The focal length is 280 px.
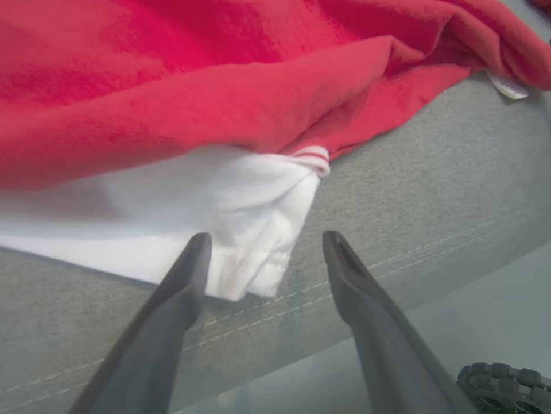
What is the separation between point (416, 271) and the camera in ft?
0.503

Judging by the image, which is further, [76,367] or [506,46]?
[506,46]

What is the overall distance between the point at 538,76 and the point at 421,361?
8.67 inches

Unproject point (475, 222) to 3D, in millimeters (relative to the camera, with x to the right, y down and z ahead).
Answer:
(124, 10, 173)

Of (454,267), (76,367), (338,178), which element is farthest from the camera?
(454,267)

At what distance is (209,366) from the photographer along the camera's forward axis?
4.40 inches

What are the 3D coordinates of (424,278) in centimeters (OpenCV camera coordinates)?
(8.3, 4.0, 15.5)

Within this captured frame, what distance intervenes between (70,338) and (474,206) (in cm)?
21.7

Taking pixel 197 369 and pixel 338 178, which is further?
pixel 338 178

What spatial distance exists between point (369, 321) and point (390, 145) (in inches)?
4.51

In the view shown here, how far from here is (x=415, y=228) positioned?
0.157 metres

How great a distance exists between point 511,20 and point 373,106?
0.351 feet

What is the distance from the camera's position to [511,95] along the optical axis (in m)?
0.192

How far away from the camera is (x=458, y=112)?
0.577 ft

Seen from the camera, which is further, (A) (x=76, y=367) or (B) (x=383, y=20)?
(B) (x=383, y=20)

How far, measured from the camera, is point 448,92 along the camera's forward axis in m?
0.175

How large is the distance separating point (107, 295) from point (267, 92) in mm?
95

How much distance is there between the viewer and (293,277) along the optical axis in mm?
126

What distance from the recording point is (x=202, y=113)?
0.093m

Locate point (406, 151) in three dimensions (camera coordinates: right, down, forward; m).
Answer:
(0.072, -0.031, 0.158)

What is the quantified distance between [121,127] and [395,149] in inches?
5.21

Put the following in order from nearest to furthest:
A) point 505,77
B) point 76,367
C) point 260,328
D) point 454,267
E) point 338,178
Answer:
point 76,367 < point 260,328 < point 338,178 < point 454,267 < point 505,77

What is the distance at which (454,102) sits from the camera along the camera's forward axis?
0.176m
